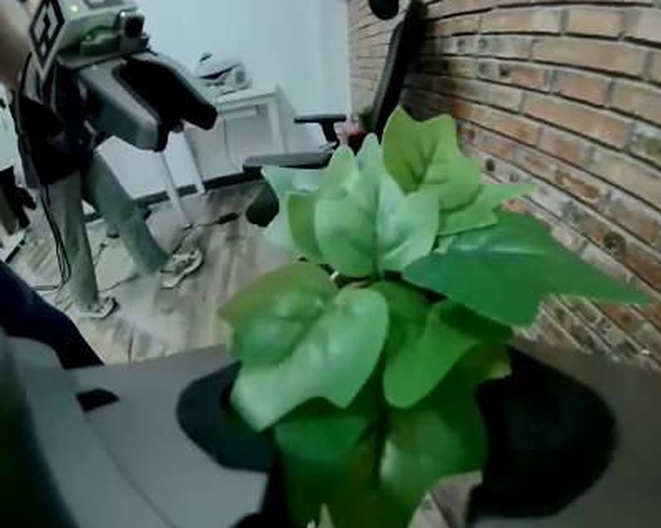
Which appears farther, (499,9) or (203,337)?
(203,337)

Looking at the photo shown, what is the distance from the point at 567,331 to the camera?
0.432 meters

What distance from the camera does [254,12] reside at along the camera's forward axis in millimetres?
1222

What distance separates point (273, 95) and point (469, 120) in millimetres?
1129

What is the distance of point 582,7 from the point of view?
138mm

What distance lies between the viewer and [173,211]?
1.960 m

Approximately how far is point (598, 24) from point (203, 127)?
586 millimetres

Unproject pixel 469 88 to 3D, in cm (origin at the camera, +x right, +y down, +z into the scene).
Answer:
(35.5, -46.3, 49.5)

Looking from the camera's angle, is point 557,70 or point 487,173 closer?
point 557,70

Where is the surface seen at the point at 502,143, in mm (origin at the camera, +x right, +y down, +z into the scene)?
(402, -278, 458)

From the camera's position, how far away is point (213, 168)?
6.591ft

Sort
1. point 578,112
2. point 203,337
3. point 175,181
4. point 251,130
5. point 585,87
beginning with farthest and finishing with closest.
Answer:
point 175,181 → point 251,130 → point 203,337 → point 578,112 → point 585,87

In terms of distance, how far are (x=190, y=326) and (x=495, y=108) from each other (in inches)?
55.17

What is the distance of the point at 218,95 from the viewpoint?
1.237 metres

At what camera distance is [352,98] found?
157.4 cm

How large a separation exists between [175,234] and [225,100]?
3.190 ft

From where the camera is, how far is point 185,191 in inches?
83.21

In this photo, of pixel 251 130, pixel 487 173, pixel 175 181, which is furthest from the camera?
pixel 175 181

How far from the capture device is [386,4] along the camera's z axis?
0.492 m

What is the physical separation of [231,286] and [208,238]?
0.520 meters

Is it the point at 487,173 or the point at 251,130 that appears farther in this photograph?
the point at 251,130

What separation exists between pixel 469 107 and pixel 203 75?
1.460 m

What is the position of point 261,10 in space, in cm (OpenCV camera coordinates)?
(-59.2, -165.0, 121.7)
